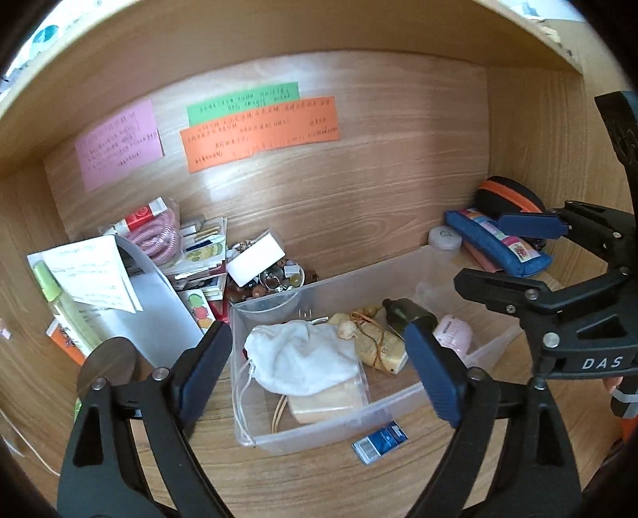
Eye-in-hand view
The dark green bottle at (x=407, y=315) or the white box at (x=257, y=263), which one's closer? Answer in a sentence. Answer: In the comparison between the white box at (x=257, y=263) and the dark green bottle at (x=407, y=315), the closer to the camera is the dark green bottle.
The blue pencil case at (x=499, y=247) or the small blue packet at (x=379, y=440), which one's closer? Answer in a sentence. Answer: In the comparison between the small blue packet at (x=379, y=440) and the blue pencil case at (x=499, y=247), the closer to the camera is the small blue packet.
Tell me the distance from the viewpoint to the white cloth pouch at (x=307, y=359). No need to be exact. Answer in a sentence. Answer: The white cloth pouch at (x=307, y=359) has a depth from the camera of 18 cm.
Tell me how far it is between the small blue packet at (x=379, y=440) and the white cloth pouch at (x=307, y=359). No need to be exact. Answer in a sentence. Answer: The white cloth pouch at (x=307, y=359) lies at a distance from the small blue packet at (x=379, y=440) of about 11 cm.
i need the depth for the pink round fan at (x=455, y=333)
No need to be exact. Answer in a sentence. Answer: The camera is separated from the pink round fan at (x=455, y=333) by 19 cm.
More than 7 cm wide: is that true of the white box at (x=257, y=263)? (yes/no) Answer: no
